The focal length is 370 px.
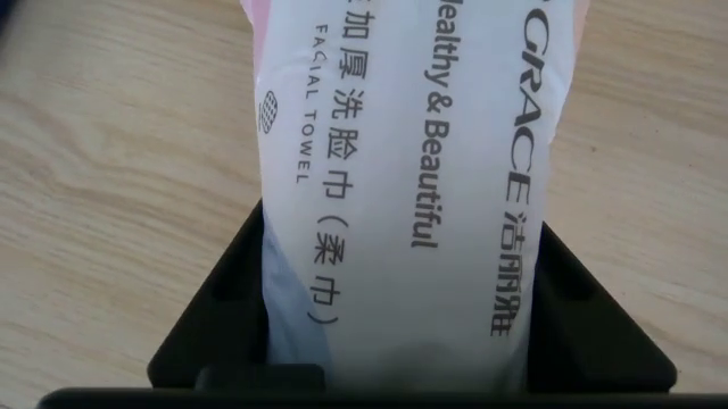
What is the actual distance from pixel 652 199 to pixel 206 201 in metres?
0.25

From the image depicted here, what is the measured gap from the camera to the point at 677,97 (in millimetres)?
215

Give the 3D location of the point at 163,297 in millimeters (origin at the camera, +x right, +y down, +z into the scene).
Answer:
(-108, 51, 199)

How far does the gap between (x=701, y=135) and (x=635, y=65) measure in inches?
2.17

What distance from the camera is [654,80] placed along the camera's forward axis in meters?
0.22

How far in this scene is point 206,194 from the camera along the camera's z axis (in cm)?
20.4

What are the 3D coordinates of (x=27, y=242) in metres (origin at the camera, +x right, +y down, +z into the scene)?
(-0.182, 0.021, 0.200)

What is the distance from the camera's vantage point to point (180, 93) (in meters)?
0.21

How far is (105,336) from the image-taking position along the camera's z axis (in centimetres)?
19.7

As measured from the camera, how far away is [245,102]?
0.21 meters

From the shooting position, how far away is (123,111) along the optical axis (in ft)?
0.68

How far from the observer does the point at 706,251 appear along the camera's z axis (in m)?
0.21

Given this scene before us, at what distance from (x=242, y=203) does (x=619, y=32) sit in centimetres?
24.2

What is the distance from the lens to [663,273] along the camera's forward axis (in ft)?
0.67

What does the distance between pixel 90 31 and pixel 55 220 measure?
0.364 feet

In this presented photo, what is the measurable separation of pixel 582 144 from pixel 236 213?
19.9cm

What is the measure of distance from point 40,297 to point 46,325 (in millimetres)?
15

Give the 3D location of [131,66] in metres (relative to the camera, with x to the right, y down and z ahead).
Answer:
(-0.133, -0.079, 0.211)
